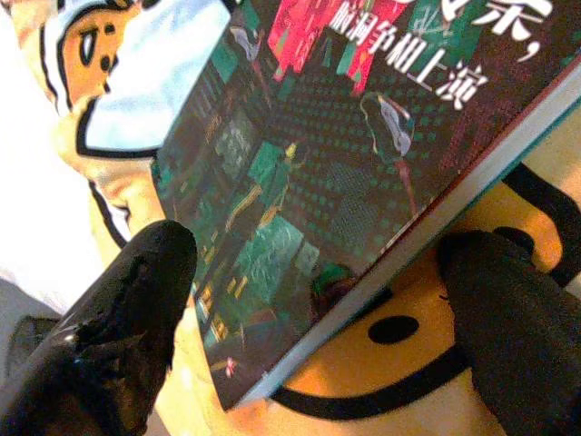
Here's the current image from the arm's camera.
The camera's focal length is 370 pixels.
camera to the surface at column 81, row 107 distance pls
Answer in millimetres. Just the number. 215
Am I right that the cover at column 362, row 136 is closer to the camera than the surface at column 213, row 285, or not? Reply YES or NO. YES
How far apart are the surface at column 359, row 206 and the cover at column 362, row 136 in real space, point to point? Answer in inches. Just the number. 0.7
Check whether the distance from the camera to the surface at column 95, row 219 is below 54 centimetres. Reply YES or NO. YES
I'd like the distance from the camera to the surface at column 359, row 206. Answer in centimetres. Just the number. 9.3
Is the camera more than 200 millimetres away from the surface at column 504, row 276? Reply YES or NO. NO
